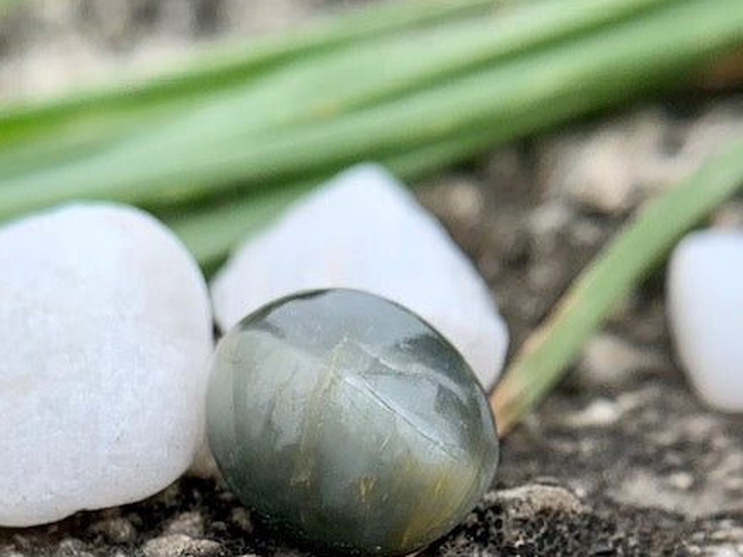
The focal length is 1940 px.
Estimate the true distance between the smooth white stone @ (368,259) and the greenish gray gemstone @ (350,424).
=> Close to 0.7 in.
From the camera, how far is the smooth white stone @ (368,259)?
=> Maybe 4.0 in.
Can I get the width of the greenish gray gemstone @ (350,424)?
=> Maybe 0.5 in.
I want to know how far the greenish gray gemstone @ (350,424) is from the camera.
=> That's 3.4 in.
